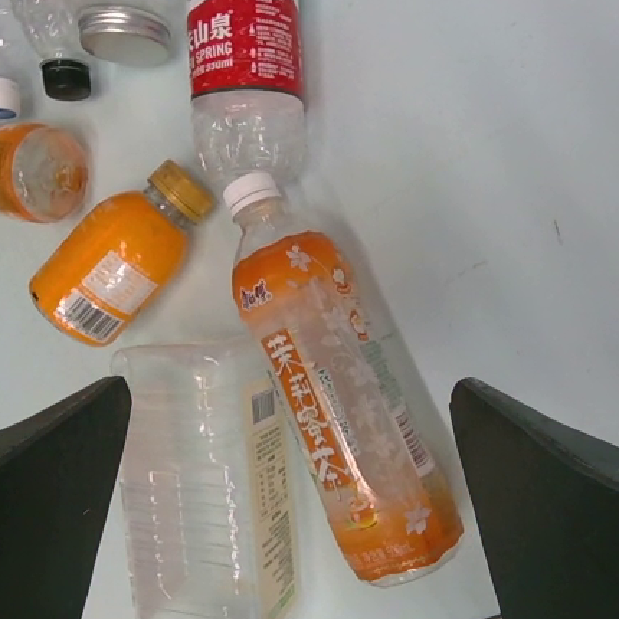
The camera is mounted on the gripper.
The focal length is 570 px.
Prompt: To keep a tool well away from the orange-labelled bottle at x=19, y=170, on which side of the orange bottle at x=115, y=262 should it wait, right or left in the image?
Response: Right.

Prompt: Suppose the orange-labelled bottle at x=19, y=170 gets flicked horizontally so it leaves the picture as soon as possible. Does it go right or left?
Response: Left.

